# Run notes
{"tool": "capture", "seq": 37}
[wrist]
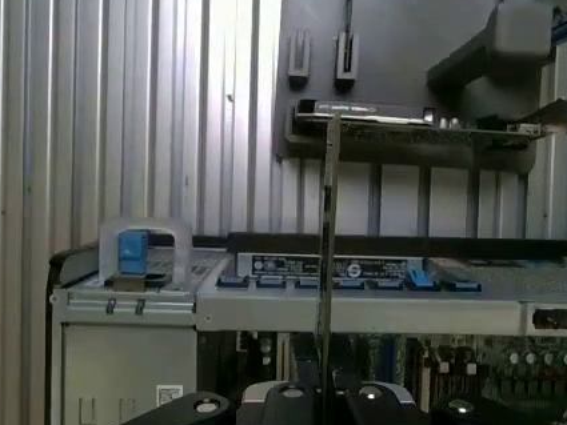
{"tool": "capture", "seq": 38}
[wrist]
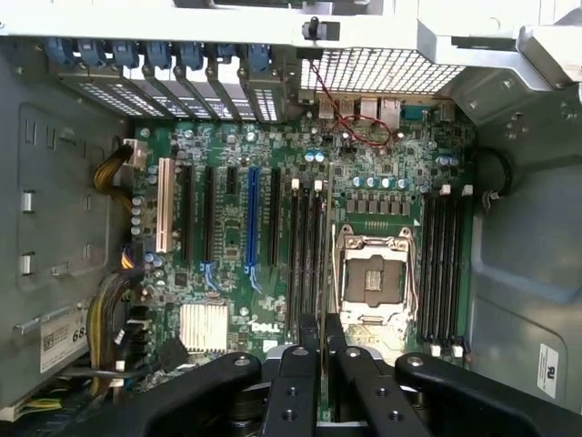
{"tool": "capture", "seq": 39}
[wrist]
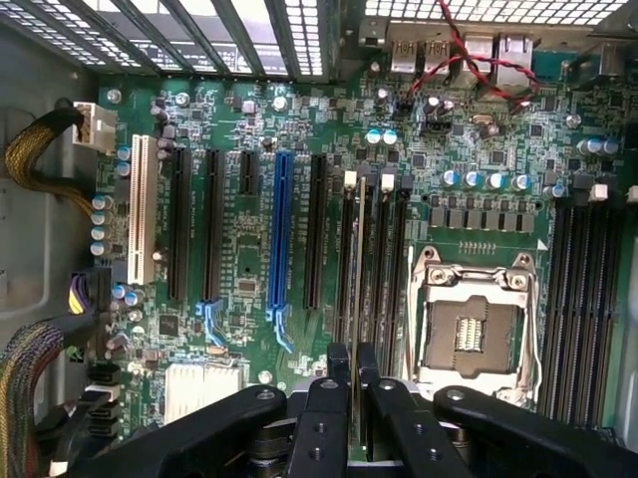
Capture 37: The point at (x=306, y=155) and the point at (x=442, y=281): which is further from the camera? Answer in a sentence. Between the point at (x=306, y=155) and the point at (x=442, y=281), the object deeper in the scene is the point at (x=306, y=155).
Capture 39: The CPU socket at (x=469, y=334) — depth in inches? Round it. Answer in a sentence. Measured from the camera, the CPU socket at (x=469, y=334) is 9 inches away.
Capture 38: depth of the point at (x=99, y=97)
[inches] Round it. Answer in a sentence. From where the picture was taken, the point at (x=99, y=97) is about 11 inches away.
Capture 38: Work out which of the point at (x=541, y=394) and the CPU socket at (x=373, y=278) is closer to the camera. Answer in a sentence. Out of the point at (x=541, y=394) and the CPU socket at (x=373, y=278), closest to the camera is the point at (x=541, y=394).
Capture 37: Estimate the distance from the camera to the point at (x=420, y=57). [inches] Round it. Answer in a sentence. Measured from the camera, the point at (x=420, y=57) is 16 inches away.
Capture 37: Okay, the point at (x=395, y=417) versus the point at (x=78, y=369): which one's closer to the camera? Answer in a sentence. Between the point at (x=395, y=417) and the point at (x=78, y=369), the one closer to the camera is the point at (x=395, y=417).
